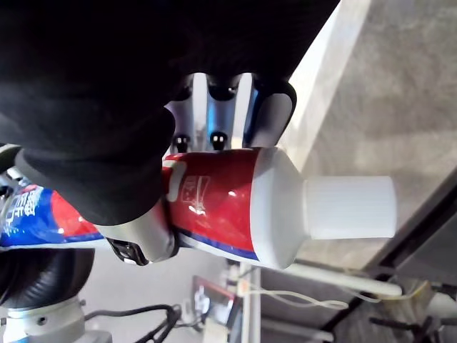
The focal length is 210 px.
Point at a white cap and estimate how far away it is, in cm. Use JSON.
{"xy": [345, 206], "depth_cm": 7.5}
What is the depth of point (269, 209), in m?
0.07
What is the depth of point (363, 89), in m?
0.18
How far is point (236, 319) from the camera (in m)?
0.90
